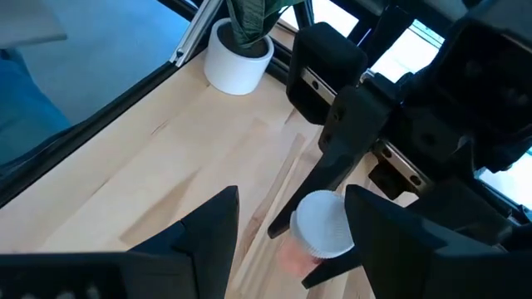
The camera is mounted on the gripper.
Operator: Is the potted plant less than 20 inches away from the gripper tips or not? (Y/N)
Robot: Y
Operator: Say the move that gets the fingers lined up with the white cap. (Unit: inches)
Robot: 0.3 inches to the right, 0.4 inches down
Operator: What's the camera depth reading for the white cap? (Unit: inches)
Robot: 4.0 inches
